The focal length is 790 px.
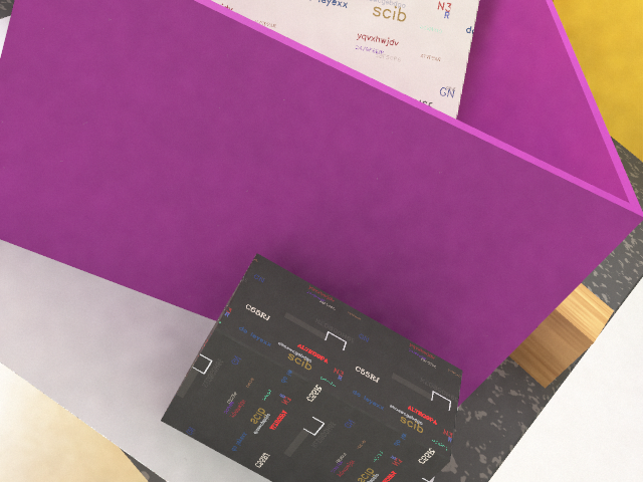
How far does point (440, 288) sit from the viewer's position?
0.416 m

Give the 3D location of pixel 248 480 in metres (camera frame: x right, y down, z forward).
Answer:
(-0.035, 0.115, 0.378)

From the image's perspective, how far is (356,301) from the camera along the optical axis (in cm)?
42.5

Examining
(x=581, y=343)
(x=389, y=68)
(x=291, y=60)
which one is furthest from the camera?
(x=581, y=343)

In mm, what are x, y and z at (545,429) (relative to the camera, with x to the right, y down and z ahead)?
(540, 455, 1899)

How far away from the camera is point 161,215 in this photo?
1.296 ft

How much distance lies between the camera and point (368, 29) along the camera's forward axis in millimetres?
432

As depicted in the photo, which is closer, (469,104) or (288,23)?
(288,23)

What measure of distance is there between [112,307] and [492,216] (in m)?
0.202

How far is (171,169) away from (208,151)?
2.2cm

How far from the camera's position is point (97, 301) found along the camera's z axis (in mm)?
412

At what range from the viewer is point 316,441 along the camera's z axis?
1.177 feet

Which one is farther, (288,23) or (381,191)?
(288,23)

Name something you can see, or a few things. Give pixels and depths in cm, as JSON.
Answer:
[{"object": "box", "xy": [315, 389], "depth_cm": 34.1}]

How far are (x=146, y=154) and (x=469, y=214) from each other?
0.158 m

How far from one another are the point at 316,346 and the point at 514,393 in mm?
215

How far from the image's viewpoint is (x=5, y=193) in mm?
392

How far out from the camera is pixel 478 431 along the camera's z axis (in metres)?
0.477
